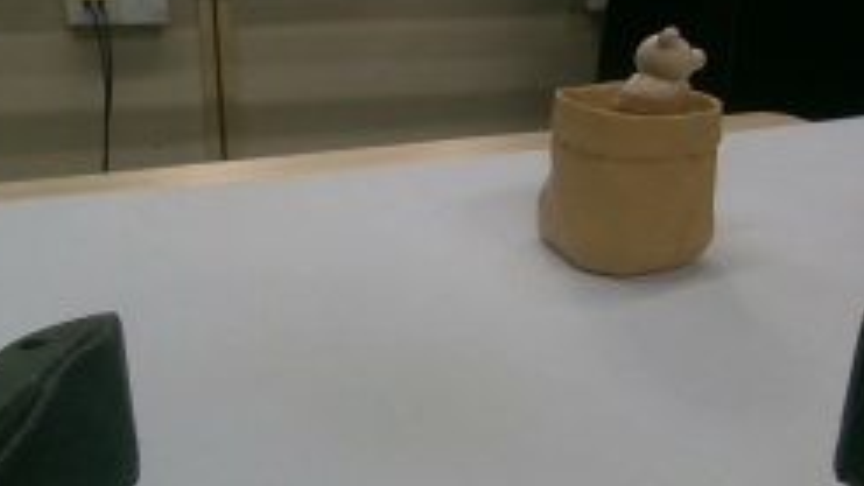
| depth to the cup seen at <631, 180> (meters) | 0.330 |
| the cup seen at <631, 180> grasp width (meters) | 0.075 |
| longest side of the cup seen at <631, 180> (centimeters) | 11.2 |
